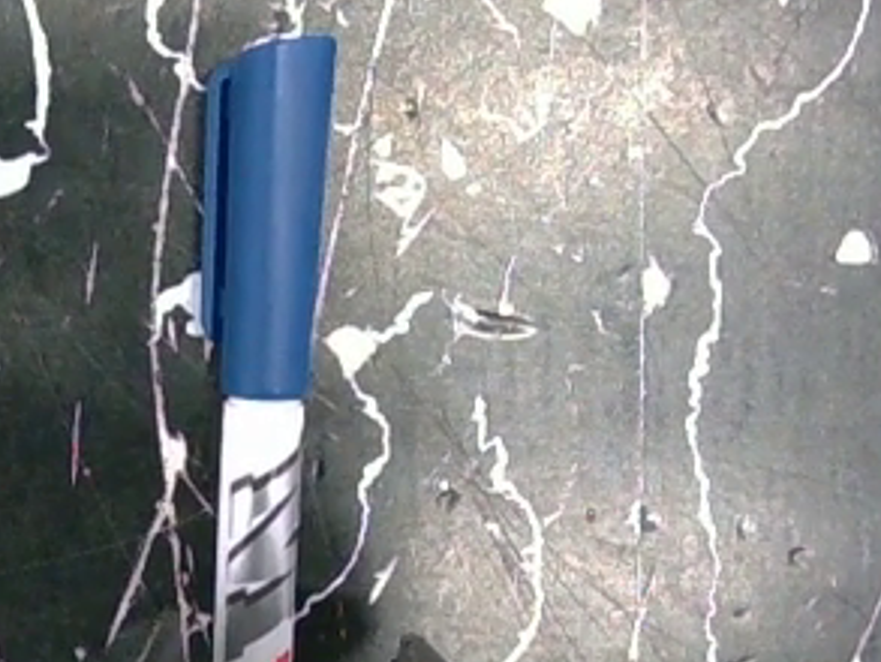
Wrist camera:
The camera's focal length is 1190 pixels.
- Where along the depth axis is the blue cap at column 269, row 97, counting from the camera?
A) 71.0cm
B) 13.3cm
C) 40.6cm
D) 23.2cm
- B) 13.3cm
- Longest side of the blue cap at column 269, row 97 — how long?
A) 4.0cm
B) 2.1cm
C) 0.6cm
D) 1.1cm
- A) 4.0cm
